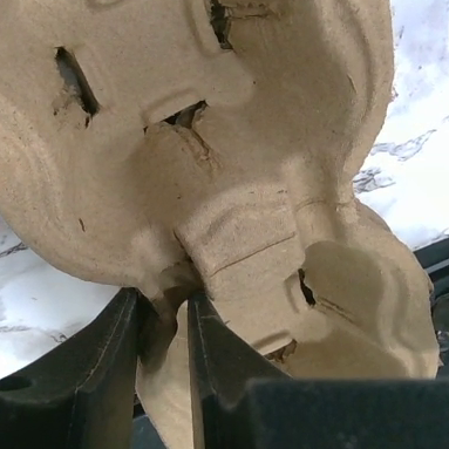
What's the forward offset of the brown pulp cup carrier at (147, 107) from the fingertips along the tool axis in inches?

2 in

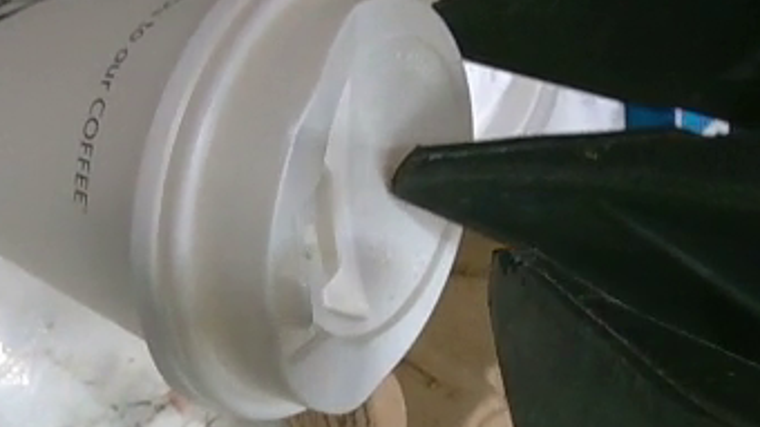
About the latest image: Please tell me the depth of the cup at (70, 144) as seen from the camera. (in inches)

6 in

